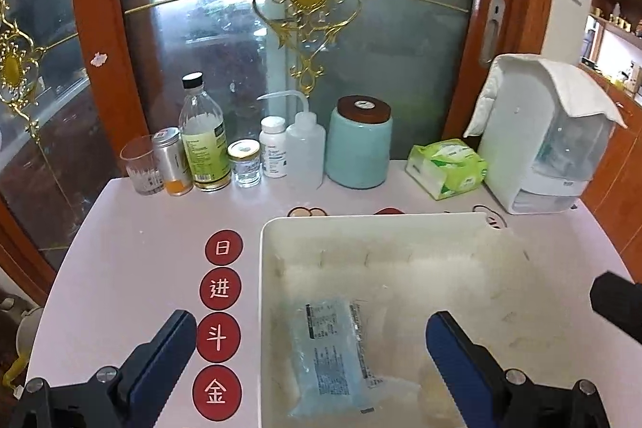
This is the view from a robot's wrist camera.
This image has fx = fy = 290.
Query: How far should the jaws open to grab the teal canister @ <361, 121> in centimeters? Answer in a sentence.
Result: Side to side, the width of the teal canister @ <361, 121> is about 10.1 cm.
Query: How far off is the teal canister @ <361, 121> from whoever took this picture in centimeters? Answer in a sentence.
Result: The camera depth at the teal canister @ <361, 121> is 41.3 cm.
